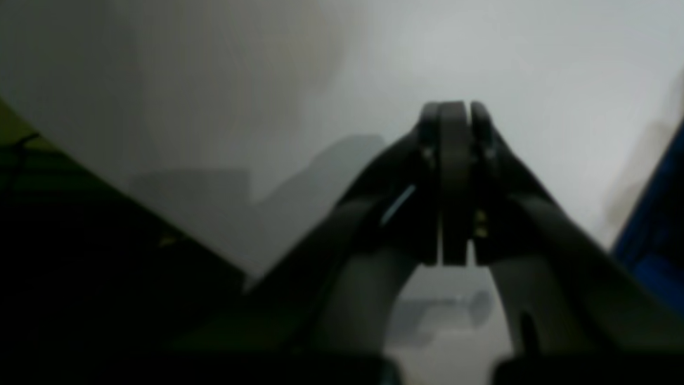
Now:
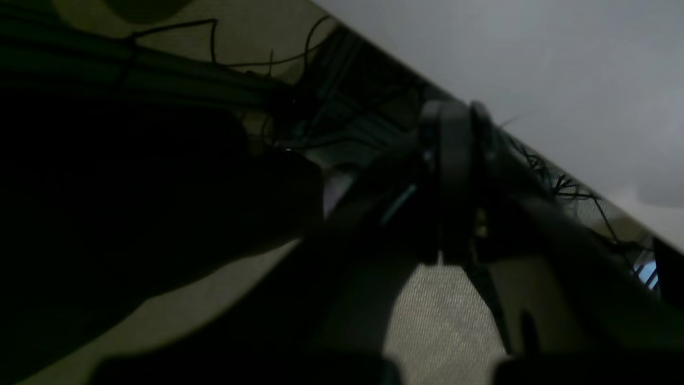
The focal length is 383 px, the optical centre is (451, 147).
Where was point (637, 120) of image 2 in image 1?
[412, 288]
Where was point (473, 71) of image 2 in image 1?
[266, 242]
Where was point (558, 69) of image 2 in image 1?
hidden
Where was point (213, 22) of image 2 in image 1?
hidden
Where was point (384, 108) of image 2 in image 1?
hidden
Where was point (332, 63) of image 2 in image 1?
hidden
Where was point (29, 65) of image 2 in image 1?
out of view
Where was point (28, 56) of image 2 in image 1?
out of view
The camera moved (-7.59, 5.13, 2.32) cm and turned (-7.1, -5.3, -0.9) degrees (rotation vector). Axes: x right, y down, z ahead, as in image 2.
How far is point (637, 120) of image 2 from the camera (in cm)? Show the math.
Same point in image 1: (412, 288)
Lens distortion: small
With the camera's turn undone = (412, 288) rotated by (7.1, 5.3, 0.9) degrees = (447, 235)
Shift in x = 447 - 637 = -190 px
Pixels from centre = 447 - 451 = -4 px
Depth = (focal length * move right - pixels from centre * move ahead) / shift = (383 * (-7.59) - (-4) * 2.32) / (-190) = (-2906.97 - (-9.28)) / (-190) = -2897.69 / (-190) = 15.3 cm
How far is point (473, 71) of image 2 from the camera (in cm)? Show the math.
Same point in image 1: (266, 242)
Lens distortion: small
With the camera's turn undone = (266, 242) rotated by (7.1, 5.3, 0.9) degrees = (310, 188)
Shift in x = 310 - 473 = -163 px
Pixels from centre = 310 - 451 = -141 px
Depth = (focal length * move right - pixels from centre * move ahead) / shift = (383 * (-7.59) - (-141) * 2.32) / (-163) = (-2906.97 - (-327.12)) / (-163) = -2579.85 / (-163) = 15.8 cm
